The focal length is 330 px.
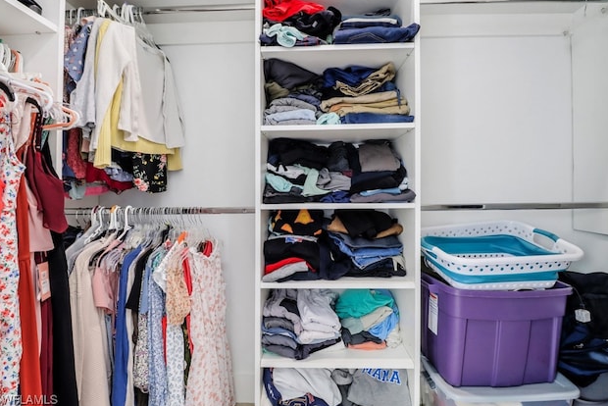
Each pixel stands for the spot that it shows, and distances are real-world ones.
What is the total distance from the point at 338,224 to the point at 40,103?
1.07 meters

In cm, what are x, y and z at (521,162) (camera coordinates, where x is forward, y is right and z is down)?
(167, 112, -21)

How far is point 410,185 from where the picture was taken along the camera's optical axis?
1.34 meters

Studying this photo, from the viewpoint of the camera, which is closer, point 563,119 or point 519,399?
point 519,399

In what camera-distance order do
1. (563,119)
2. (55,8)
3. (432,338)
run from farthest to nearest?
(563,119) → (432,338) → (55,8)

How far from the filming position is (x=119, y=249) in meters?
1.34

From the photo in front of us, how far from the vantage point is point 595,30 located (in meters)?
1.48

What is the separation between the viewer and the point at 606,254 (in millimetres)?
1511

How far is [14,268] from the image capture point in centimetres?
83

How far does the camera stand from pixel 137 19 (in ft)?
5.03

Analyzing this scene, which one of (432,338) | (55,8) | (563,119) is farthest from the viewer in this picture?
(563,119)

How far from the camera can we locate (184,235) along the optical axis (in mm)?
1417

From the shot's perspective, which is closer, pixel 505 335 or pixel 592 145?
pixel 505 335

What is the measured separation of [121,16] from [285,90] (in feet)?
2.68

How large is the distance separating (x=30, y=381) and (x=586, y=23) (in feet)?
8.35

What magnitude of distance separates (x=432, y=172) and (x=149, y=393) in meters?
1.62

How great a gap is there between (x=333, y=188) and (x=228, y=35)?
1.00 metres

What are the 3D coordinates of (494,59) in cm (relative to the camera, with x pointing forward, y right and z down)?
(167, 98, -73)

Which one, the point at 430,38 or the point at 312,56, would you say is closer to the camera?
the point at 312,56

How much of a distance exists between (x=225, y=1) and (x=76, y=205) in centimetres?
122

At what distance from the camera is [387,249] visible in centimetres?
138

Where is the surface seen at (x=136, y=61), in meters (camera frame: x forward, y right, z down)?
(1.36, -0.70, -0.59)

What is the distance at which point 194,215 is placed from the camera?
166 cm
